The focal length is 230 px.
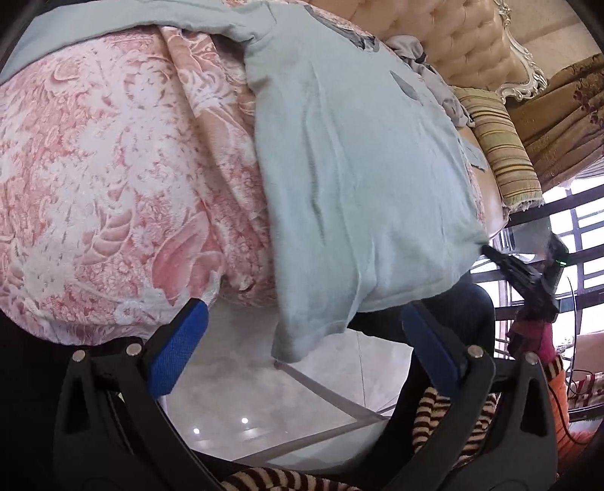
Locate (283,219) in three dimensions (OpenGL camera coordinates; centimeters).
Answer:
(-1.2, 1.3, -14.3)

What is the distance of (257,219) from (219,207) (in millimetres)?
27

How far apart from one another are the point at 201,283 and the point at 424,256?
194 millimetres

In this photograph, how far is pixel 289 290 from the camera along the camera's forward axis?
0.468ft

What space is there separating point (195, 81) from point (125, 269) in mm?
137

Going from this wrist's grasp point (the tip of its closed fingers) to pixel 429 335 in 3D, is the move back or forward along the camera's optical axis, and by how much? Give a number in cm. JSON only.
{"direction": "back", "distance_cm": 5.3}

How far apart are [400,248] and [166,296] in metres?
0.186

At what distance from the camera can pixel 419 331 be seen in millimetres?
86

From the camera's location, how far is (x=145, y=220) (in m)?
0.114

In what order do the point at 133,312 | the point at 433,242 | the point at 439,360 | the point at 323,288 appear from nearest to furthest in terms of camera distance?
the point at 439,360 < the point at 133,312 < the point at 323,288 < the point at 433,242

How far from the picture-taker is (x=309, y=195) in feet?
0.510

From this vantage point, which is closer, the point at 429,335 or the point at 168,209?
the point at 429,335

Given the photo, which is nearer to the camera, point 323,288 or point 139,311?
point 139,311

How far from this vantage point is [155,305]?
118 millimetres

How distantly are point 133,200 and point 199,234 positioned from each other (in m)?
0.049

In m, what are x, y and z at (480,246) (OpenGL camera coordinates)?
(0.265, -0.009, -0.273)

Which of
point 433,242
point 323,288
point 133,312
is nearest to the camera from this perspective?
point 133,312

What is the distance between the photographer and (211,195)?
0.477 feet

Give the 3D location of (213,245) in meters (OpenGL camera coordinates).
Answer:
(-0.059, -0.003, -0.146)

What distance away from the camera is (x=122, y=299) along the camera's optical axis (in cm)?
10.2

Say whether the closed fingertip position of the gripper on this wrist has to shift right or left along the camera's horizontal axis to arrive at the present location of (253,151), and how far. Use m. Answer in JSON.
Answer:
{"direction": "left", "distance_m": 0.033}

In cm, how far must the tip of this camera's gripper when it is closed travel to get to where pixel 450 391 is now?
9.2

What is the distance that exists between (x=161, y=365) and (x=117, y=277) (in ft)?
0.232

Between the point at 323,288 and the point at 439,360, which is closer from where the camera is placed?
the point at 439,360

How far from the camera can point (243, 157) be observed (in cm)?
14.2

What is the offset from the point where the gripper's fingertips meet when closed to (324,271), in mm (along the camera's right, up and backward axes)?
(15, 14, -24)

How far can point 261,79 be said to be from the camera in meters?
0.155
